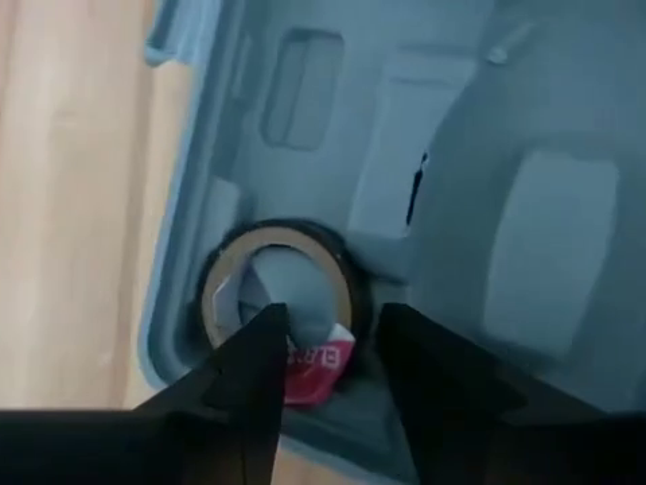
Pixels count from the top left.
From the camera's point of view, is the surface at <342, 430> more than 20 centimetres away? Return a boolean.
false

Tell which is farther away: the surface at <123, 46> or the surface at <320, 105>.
the surface at <123, 46>

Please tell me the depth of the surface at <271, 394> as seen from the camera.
~7.5 centimetres

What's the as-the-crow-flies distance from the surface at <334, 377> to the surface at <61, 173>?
~12.0 centimetres

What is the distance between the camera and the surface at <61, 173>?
~14.8 centimetres

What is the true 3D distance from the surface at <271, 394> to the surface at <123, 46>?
~12.7 centimetres

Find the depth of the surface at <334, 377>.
~10.0 centimetres

